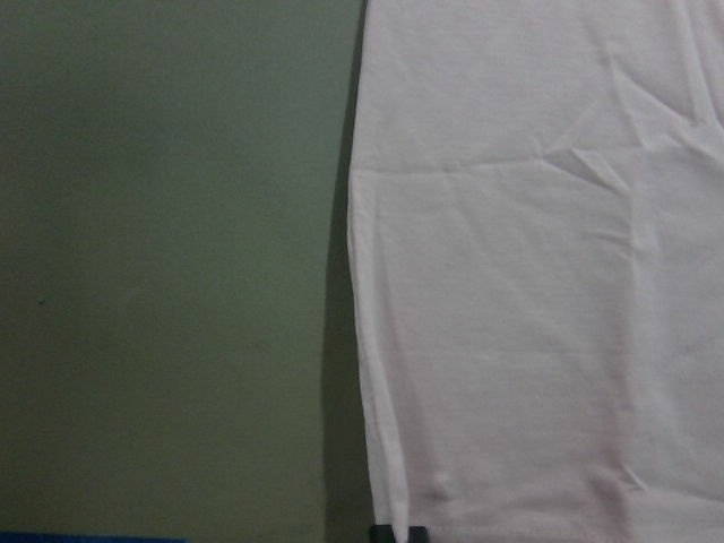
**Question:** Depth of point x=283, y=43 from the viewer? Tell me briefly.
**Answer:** It's 7.2 inches away.

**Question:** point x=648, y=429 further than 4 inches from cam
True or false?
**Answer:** true

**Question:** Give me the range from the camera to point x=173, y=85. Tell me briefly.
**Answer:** Maybe 6.9 inches.

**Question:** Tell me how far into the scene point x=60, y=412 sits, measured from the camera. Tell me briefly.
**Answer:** That's 6.3 inches.

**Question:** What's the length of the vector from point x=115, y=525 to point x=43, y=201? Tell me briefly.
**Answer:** It's about 4.0 inches.

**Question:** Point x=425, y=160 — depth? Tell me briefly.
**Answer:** I'd estimate 7.3 inches.

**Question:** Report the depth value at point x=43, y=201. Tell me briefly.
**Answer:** Close to 6.6 inches.

